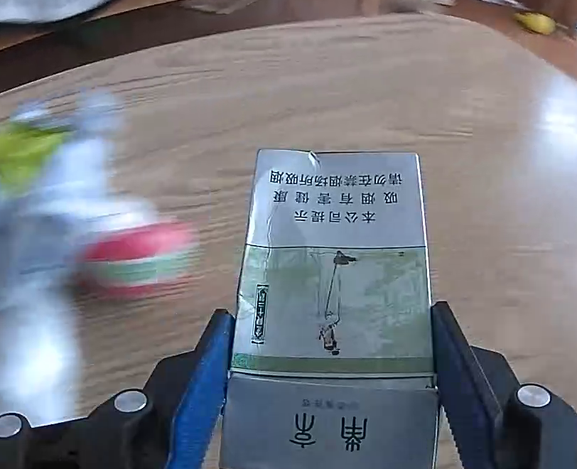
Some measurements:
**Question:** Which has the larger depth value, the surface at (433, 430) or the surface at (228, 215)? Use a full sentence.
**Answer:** Measured from the camera, the farther of the surface at (433, 430) and the surface at (228, 215) is the surface at (228, 215).

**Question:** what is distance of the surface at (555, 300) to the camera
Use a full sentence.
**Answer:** Looking through the camera, the surface at (555, 300) is about 23.7 cm away.

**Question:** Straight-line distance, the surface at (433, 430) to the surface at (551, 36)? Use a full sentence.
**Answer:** The distance from the surface at (433, 430) to the surface at (551, 36) is 204.8 cm.

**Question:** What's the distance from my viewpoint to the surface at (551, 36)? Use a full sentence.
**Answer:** From the viewpoint of this photo, the surface at (551, 36) is 153.9 cm away.

